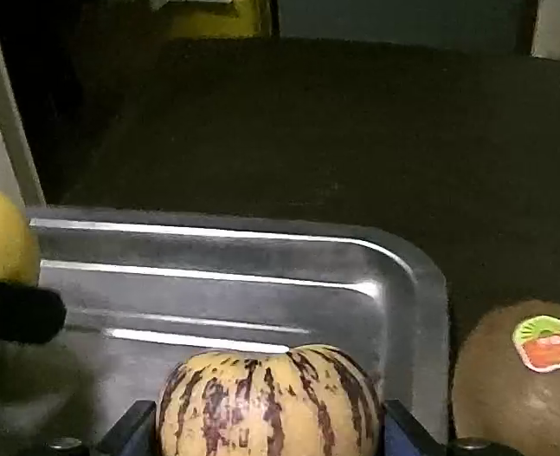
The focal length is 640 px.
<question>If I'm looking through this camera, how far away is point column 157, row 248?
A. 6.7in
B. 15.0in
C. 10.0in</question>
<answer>C</answer>
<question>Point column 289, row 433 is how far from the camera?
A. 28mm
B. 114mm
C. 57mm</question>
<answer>B</answer>
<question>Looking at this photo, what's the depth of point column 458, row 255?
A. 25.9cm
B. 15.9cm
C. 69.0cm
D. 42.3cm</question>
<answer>A</answer>
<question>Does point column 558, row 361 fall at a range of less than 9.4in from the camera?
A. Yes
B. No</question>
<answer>A</answer>
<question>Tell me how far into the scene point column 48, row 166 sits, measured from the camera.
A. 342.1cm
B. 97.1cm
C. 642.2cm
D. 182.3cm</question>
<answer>B</answer>
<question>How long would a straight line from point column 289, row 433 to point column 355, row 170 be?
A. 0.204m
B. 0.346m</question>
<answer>A</answer>
